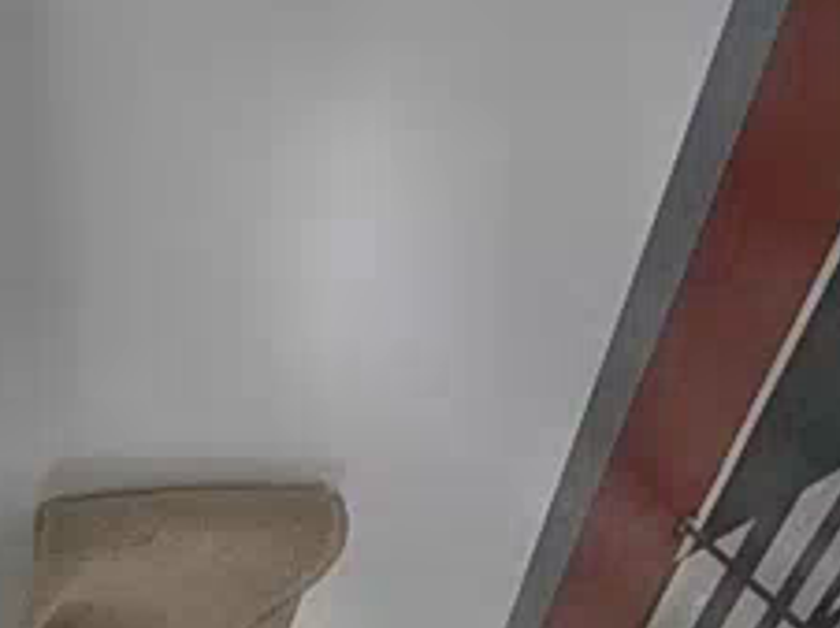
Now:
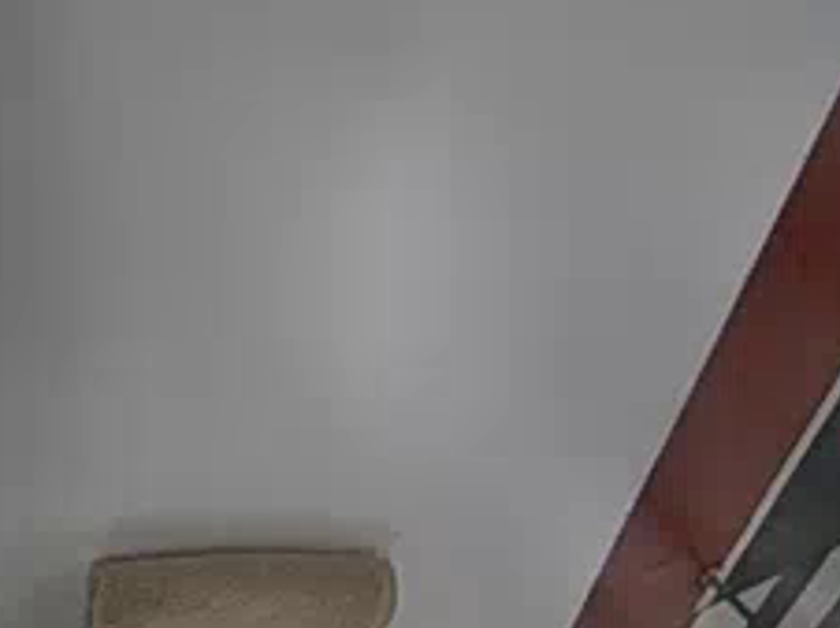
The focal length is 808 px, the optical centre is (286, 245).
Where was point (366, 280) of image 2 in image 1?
[281, 208]
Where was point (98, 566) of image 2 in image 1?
[45, 508]
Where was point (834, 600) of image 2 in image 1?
[808, 539]
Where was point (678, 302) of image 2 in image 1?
[596, 223]
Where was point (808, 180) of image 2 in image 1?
[750, 130]
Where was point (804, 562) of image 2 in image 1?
[776, 504]
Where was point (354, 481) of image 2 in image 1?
[294, 414]
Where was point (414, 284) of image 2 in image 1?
[330, 211]
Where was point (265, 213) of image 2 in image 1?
[172, 143]
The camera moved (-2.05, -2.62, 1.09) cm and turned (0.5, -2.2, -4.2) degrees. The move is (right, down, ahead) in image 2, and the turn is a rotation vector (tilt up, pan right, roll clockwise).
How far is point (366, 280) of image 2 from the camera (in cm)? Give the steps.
Match in image 1: (281, 208)
Lens distortion: small
Corrected for the turn = (281, 208) rotated by (-0.5, 2.2, 4.2) degrees = (314, 216)
Shift in y = 216 − 280 = -64 px
Pixels from centre = 216 − 245 = -29 px
Depth = (focal length × move down − pixels from centre × move ahead) ÷ shift = (808 × (-2.62) − (-29) × 1.09) ÷ (-64) = (-2116.96 − (-31.61)) ÷ (-64) = -2085.35 ÷ (-64) = 32.6 cm
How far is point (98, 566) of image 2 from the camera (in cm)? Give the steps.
Match in image 1: (45, 508)
Lens distortion: small
Corrected for the turn = (45, 508) rotated by (-0.5, 2.2, 4.2) degrees = (59, 496)
Shift in y = 496 − 566 = -70 px
Pixels from centre = 496 − 245 = 251 px
Depth = (focal length × move down − pixels from centre × move ahead) ÷ shift = (808 × (-2.62) − 251 × 1.09) ÷ (-70) = (-2116.96 − 273.59) ÷ (-70) = -2390.55 ÷ (-70) = 34.2 cm
